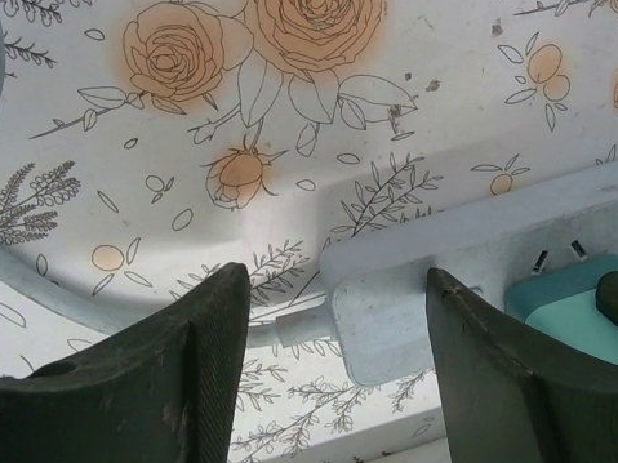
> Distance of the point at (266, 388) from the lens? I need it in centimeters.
Roughly 19.2 cm.
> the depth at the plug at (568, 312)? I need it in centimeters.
Roughly 13.9 cm.
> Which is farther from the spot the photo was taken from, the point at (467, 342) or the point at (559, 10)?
The point at (559, 10).
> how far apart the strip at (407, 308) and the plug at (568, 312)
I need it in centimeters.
Roughly 4.5 cm.
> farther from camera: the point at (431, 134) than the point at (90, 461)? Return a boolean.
True
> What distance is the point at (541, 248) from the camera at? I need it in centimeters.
Roughly 15.2 cm.
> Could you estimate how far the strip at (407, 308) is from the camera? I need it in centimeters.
Roughly 15.3 cm.
